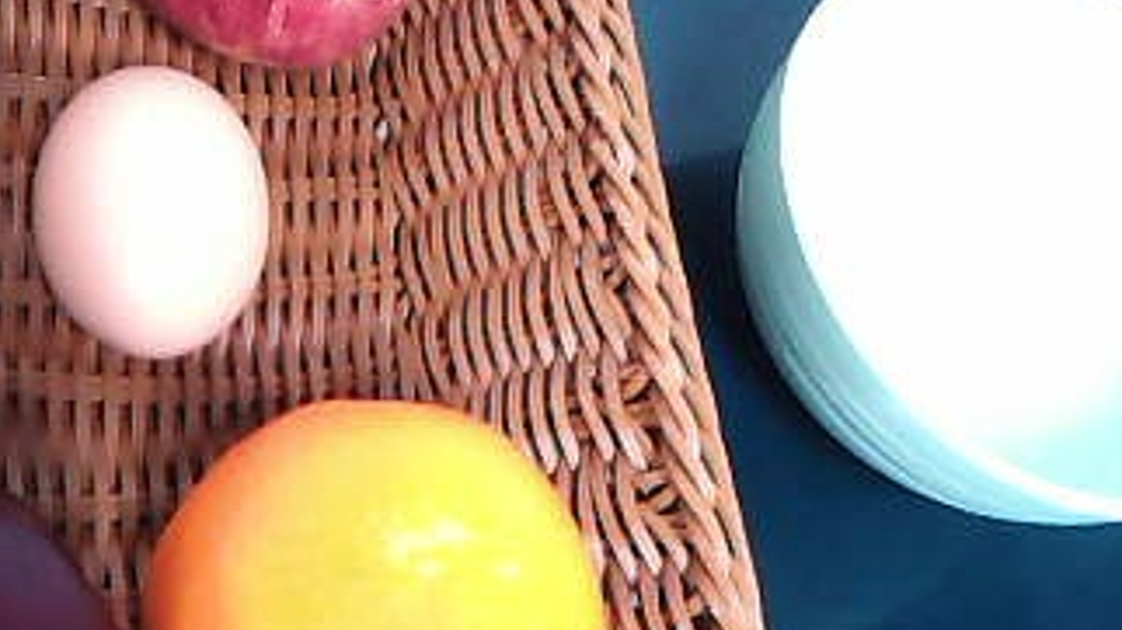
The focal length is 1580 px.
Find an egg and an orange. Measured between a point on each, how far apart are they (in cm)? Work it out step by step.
Egg: pixel (148, 172), depth ≈ 28.2 cm
Orange: pixel (371, 600), depth ≈ 24.8 cm
Offset across the image ≈ 8.2 cm
Depth offset = 28.2 - 24.8 = 3.4 cm
Total distance = √(offset across the image² + depth offset²) = √(8.2² + 3.4²) = 8.9 cm
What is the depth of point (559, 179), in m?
0.32
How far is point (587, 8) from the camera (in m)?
0.32
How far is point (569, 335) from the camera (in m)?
0.31
